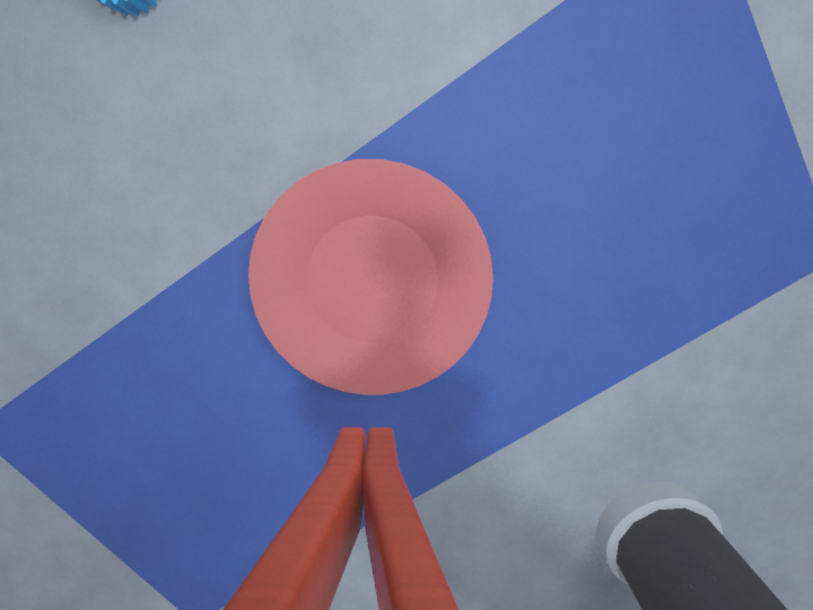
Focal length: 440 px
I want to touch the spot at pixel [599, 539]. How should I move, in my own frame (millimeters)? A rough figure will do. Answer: right by 167 millimetres, down by 208 millimetres, forward by 169 millimetres
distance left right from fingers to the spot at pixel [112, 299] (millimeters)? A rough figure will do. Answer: left by 180 millimetres
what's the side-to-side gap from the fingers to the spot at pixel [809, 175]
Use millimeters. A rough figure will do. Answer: right by 264 millimetres
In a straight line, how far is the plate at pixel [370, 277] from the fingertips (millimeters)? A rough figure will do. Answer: 168 millimetres
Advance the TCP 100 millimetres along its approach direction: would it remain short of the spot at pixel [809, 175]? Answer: yes
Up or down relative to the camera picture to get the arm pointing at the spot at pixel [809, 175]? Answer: up
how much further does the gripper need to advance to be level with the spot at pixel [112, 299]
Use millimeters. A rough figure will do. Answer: 169 millimetres
